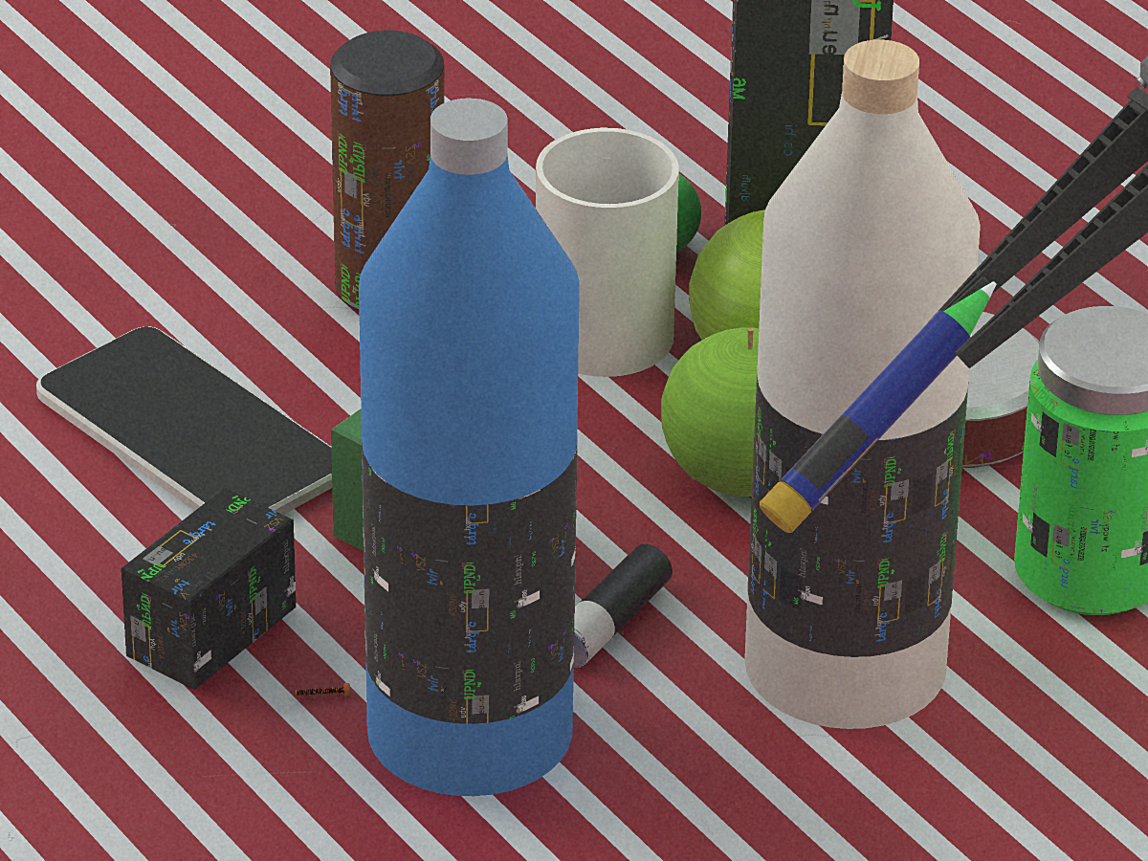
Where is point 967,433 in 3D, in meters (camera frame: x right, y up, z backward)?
(0.179, -0.002, -2.170)

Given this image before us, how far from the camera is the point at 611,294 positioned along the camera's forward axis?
7.257 feet

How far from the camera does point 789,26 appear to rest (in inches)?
86.18

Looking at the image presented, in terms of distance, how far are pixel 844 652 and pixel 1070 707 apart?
110mm

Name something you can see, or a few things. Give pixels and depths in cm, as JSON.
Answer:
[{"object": "box", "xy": [209, 587], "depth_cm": 203.3}, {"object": "battery", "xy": [618, 599], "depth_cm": 207.8}]

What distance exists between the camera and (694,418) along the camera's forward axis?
6.987 feet

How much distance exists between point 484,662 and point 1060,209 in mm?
316

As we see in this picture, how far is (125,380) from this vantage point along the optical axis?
7.284ft

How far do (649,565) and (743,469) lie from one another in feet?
0.228

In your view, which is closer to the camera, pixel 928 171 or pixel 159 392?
pixel 928 171

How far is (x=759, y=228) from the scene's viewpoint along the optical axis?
2208mm

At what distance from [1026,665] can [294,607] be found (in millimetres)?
322

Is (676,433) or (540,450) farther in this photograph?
(676,433)

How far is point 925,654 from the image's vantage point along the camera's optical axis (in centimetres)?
203.2

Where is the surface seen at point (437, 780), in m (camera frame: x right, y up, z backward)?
(-0.057, -0.147, -1.999)

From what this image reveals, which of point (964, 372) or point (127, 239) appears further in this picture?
point (127, 239)

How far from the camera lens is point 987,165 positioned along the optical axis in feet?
7.832

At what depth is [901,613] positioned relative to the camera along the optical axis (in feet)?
6.584
